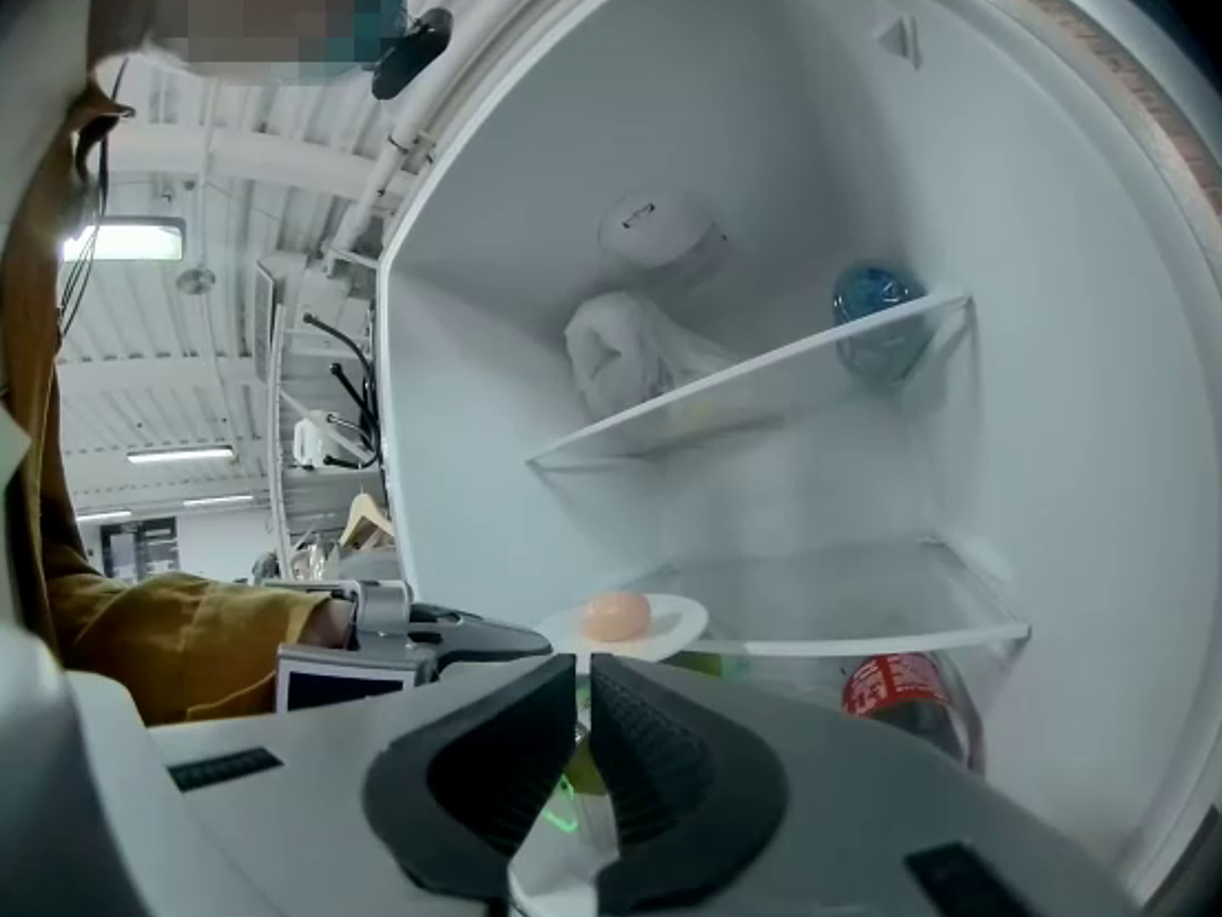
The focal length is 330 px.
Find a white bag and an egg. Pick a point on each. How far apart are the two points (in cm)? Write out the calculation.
White bag: at (629, 351), depth ≈ 38.3 cm
Egg: at (614, 614), depth ≈ 26.0 cm
Gap in the image plane ≈ 27.5 cm
Depth gap = 38.3 - 26.0 = 12.3 cm
Distance = sqrt(gap in the image plane^2 + depth gap^2) = sqrt(27.5^2 + 12.3^2) = 30.1 cm
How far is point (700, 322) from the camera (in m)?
0.453
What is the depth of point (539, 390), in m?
0.415
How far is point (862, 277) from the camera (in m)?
0.191
